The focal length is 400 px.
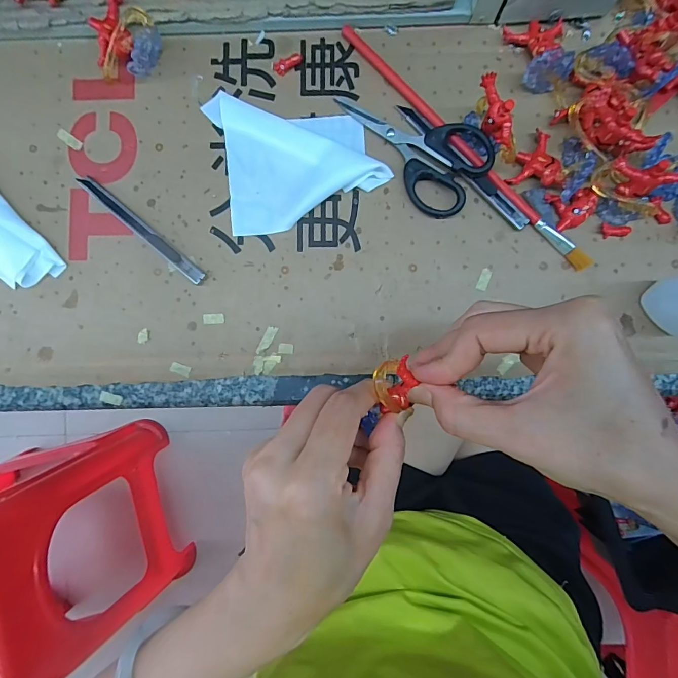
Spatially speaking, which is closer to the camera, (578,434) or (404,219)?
(578,434)

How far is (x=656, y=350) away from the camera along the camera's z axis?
1.027ft

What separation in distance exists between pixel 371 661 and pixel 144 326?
28.7cm

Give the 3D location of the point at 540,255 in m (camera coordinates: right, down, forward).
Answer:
(0.157, -0.065, 0.316)

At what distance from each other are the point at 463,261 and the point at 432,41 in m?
0.179

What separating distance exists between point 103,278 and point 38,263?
0.048 m

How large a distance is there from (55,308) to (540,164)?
1.267 ft

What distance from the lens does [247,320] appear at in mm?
313

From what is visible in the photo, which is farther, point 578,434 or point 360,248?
point 360,248

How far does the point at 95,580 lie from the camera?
1127mm

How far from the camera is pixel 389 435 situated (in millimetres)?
201

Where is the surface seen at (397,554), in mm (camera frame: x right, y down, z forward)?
(49, 180, 338)

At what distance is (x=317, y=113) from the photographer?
321 millimetres

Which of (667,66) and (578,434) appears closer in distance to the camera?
(578,434)

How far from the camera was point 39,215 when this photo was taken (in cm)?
31.6

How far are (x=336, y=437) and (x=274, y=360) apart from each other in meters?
0.149

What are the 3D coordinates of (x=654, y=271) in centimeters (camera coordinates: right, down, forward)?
(24.3, -5.2, 31.1)

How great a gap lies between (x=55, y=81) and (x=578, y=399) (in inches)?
16.84

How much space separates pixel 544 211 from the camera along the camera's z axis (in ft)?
1.011

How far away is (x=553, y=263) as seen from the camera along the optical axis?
12.37 inches

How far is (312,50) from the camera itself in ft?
1.062
